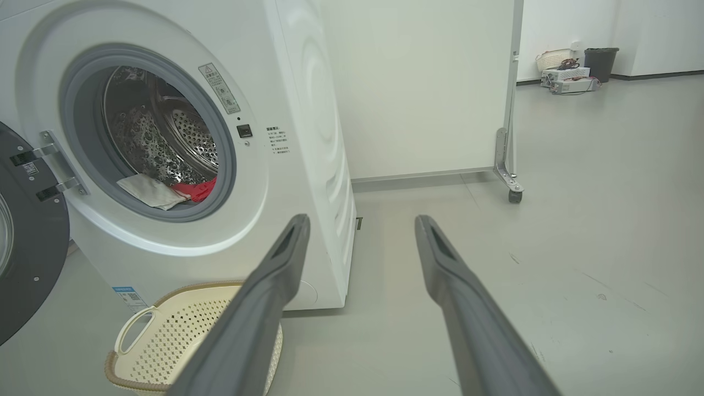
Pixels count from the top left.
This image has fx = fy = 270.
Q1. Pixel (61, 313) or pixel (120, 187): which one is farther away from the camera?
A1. Pixel (61, 313).

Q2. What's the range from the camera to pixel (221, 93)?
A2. 41.6 cm.

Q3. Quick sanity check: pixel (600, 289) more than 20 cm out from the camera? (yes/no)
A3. Yes.

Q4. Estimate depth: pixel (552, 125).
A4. 149.0 cm.

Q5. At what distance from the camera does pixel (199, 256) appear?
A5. 56.4 cm.

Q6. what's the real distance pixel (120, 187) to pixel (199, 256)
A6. 21.2 cm.

